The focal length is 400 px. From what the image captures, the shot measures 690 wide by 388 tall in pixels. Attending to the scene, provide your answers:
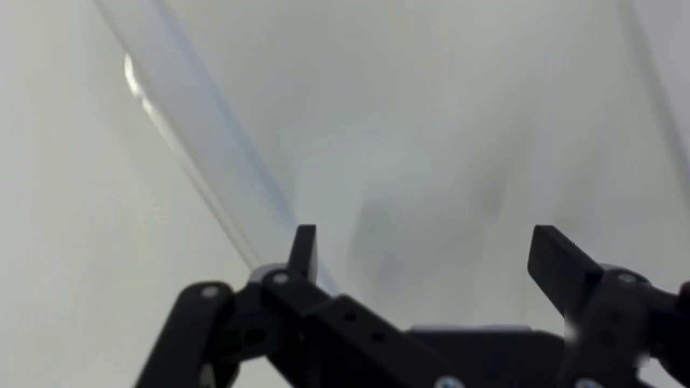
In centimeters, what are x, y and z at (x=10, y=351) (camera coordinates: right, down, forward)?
(-24.6, 11.4, 28.9)

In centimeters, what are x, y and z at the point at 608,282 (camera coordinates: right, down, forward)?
(7.7, 2.6, 11.7)

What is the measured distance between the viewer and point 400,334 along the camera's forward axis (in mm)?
86

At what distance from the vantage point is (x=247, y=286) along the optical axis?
0.118 metres

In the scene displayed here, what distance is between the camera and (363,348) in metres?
0.081

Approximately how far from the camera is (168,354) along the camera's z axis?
0.278 ft

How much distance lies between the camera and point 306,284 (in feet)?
0.367

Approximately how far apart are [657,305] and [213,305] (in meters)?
0.122

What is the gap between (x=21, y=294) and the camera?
0.279 metres

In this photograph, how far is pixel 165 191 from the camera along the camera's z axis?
25.6 centimetres

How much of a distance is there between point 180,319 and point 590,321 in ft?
0.315

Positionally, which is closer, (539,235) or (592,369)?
(592,369)

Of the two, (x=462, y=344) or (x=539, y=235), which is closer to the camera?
(x=462, y=344)

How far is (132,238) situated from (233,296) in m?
0.192

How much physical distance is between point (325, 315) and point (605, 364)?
5.6 cm

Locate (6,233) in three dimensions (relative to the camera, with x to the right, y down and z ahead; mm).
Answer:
(-231, 26, 268)

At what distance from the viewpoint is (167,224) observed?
0.261m

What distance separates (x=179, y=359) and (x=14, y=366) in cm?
31.0

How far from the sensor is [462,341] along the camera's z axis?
9.2 cm

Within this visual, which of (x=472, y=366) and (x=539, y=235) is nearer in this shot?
(x=472, y=366)
